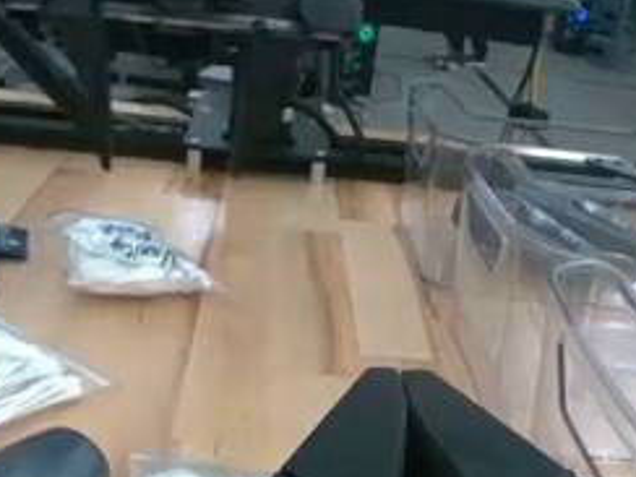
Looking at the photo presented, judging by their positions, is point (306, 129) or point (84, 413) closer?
point (84, 413)

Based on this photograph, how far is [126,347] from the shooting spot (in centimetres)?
44.5

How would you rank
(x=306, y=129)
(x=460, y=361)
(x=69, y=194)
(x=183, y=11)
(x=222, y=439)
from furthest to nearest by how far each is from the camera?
(x=306, y=129) > (x=69, y=194) > (x=460, y=361) > (x=183, y=11) > (x=222, y=439)

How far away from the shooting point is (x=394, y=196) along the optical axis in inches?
28.50

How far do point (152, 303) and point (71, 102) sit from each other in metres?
0.295

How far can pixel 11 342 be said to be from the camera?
0.407 meters

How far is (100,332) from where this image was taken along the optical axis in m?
0.457

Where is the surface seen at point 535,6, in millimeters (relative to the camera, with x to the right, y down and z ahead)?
(274, -290, 1060)

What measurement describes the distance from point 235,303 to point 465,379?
0.473 feet

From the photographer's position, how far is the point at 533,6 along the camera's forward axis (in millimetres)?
1060

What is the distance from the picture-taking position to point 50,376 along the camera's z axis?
39.2 cm

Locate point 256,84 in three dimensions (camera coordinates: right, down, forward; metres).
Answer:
(-0.051, -0.130, 0.723)

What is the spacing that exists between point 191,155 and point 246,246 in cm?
15.9

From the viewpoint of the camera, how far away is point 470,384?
1.481 ft

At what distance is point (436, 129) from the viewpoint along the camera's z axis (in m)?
0.578

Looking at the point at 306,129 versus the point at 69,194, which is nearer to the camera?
the point at 69,194

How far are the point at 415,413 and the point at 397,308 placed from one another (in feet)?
1.444

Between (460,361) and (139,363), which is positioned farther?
(460,361)

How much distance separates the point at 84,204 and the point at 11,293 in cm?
15.2

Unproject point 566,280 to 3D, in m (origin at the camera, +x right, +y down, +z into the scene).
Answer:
(0.100, 0.017, 0.336)

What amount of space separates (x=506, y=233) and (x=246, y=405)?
14.9 centimetres

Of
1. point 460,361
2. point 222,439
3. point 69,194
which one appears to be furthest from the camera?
point 69,194

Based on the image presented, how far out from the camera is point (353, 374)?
44.8cm
